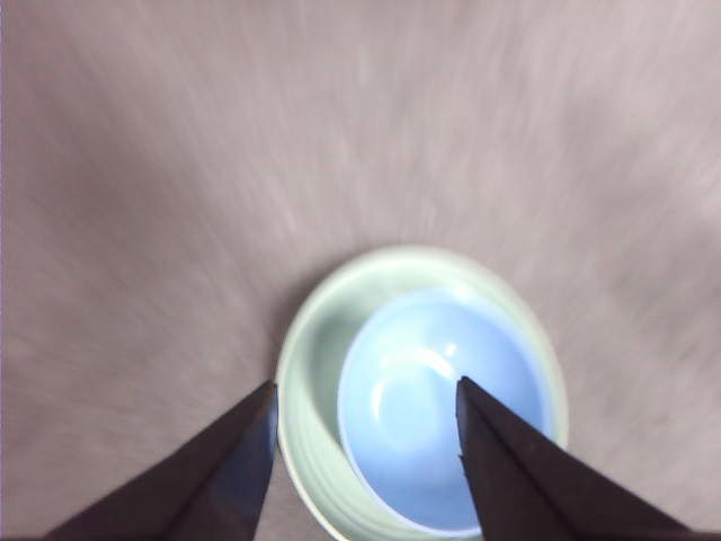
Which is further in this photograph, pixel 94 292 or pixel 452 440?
pixel 452 440

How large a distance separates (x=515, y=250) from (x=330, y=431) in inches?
8.65

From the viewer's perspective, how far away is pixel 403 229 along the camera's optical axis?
0.41 m

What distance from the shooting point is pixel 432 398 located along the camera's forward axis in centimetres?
36.5

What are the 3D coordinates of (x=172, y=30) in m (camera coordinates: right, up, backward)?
(-0.155, 0.190, -0.406)

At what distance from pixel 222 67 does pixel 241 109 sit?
1.58 inches

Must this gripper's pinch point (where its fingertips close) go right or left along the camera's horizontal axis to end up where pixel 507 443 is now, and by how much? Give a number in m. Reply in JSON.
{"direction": "right", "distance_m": 0.023}

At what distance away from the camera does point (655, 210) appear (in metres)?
0.51

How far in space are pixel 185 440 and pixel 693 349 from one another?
0.43 m

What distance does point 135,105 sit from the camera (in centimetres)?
37.9

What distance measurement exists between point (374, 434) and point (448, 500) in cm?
6.2

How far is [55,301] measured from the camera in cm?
31.8

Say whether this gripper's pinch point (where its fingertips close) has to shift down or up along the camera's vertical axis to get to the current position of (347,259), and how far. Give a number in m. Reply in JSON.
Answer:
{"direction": "up", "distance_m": 0.038}

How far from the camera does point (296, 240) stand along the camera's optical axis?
1.251 ft

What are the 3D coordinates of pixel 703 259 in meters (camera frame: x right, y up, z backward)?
(0.326, 0.011, -0.501)

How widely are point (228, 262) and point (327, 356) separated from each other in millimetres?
96

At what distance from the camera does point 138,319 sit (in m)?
0.33

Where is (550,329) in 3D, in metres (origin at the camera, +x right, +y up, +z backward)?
(0.149, -0.048, -0.420)

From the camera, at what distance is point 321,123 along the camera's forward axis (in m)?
0.42

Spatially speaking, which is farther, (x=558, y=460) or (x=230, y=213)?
(x=230, y=213)

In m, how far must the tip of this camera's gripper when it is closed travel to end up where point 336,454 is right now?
0.23

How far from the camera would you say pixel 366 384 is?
1.161 ft

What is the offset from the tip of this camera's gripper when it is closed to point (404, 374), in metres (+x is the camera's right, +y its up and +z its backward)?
(0.025, -0.044, -0.242)

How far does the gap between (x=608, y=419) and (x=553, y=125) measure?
27.7 cm

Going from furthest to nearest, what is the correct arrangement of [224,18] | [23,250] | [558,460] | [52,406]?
[224,18], [23,250], [52,406], [558,460]

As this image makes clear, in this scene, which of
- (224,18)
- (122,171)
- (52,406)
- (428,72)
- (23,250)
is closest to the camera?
(52,406)
